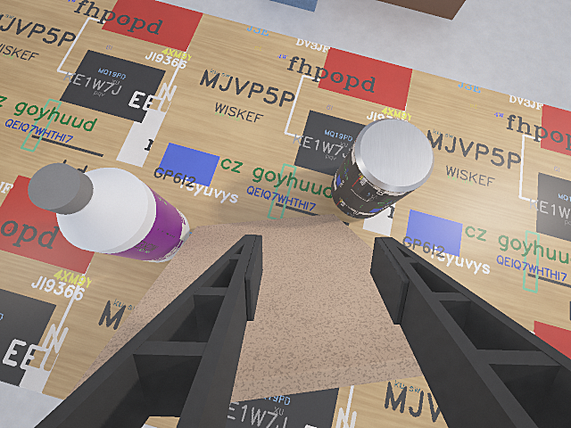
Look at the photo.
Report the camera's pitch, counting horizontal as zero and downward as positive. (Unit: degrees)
75°
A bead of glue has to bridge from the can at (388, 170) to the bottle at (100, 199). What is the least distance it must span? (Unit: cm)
17.8 cm
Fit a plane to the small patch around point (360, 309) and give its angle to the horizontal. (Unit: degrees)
62°
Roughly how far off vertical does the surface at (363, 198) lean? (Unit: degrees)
0°
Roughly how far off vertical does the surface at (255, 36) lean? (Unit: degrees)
90°
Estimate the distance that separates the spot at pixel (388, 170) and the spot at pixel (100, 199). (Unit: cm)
22.5 cm
